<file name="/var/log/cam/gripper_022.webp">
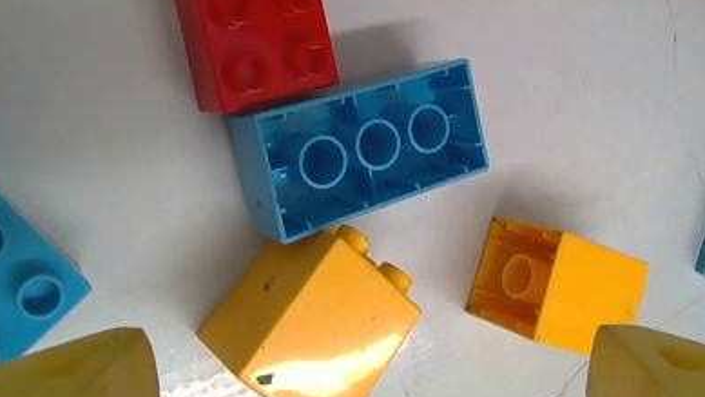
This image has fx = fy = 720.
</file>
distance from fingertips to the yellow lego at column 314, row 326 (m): 0.07
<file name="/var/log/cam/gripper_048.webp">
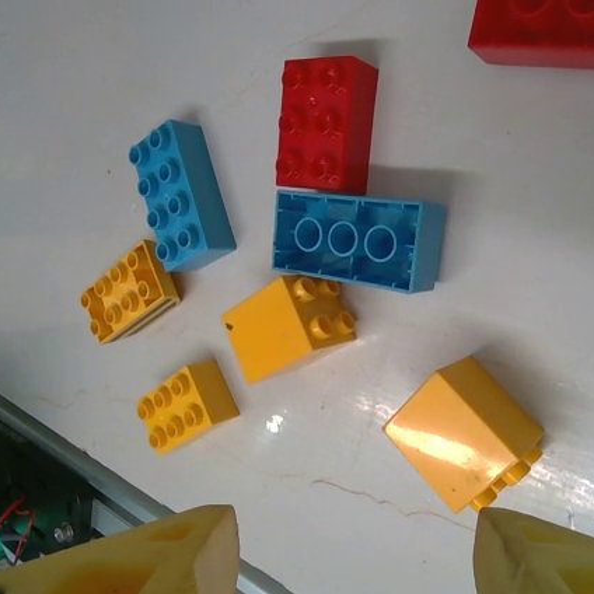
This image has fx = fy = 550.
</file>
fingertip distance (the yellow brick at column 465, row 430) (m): 0.09
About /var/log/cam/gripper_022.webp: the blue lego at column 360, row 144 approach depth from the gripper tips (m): 0.09
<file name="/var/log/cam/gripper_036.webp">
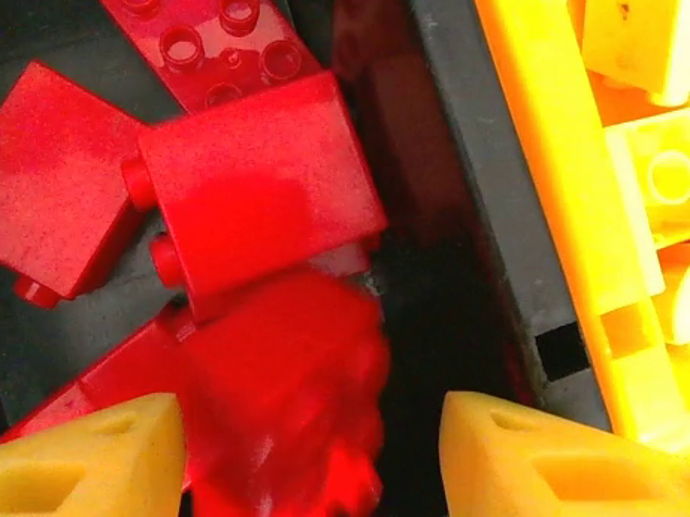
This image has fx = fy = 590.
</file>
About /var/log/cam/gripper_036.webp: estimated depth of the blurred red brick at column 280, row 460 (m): 0.10
